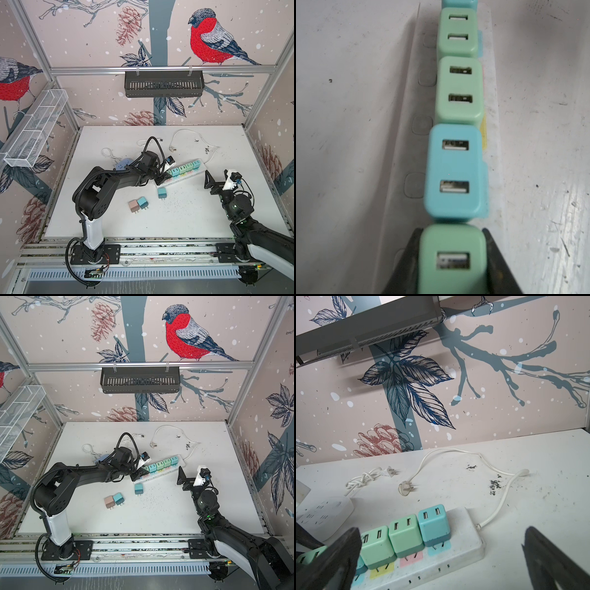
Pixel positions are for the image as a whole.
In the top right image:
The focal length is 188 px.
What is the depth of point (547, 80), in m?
0.201
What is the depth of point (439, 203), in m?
0.077
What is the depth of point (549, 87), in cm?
19.8
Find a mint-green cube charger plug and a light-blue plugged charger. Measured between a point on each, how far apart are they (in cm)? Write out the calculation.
Mint-green cube charger plug: at (452, 258), depth ~ 7.0 cm
Light-blue plugged charger: at (454, 172), depth ~ 8.2 cm
Offset in the image plane ~ 2.7 cm
Depth offset = 8.2 - 7.0 = 1.2 cm
Straight-line distance = sqrt(offset in the image plane**2 + depth offset**2) = sqrt(2.7**2 + 1.2**2) = 3.0 cm
